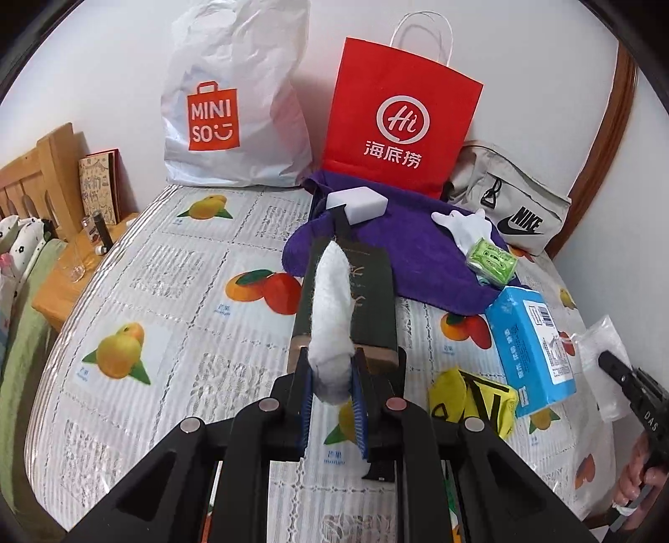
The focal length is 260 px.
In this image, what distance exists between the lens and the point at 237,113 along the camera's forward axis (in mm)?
260

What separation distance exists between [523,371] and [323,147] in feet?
1.57

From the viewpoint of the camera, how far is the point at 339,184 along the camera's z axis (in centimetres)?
39.8

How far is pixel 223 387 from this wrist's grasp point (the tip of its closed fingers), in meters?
0.12

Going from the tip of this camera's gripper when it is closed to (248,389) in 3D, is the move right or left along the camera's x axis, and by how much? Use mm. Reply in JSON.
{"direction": "left", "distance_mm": 69}

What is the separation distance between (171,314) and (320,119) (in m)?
0.43

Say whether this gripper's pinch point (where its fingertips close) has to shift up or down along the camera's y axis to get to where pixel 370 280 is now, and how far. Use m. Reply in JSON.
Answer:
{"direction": "up", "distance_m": 0.043}

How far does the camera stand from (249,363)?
214 millimetres

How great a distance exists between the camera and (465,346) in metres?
0.27

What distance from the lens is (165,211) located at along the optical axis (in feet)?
1.05

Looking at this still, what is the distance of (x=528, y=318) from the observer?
23.8 centimetres

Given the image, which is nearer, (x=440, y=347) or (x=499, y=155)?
(x=440, y=347)

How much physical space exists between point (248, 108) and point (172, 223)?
18.9 cm

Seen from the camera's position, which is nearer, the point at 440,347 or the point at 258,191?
the point at 440,347

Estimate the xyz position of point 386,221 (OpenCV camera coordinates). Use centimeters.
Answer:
(8.7, -10.6, 38.0)

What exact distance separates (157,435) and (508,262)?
470 millimetres

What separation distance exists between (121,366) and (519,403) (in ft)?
1.38

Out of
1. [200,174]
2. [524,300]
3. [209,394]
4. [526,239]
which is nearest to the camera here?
[209,394]

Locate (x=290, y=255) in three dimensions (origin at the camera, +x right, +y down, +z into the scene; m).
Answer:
(-0.043, -0.037, 0.269)

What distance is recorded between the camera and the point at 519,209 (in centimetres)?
39.7

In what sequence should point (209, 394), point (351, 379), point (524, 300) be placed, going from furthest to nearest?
1. point (524, 300)
2. point (209, 394)
3. point (351, 379)

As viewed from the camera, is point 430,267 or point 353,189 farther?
point 353,189

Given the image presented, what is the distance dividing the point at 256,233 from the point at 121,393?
250 mm

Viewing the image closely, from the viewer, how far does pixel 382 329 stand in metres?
0.19

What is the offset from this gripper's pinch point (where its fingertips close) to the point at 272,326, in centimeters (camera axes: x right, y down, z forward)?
(-5.6, 0.0, 11.2)

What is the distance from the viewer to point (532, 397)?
0.20m

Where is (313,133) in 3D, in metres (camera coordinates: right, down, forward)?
(-0.031, -0.296, 0.419)
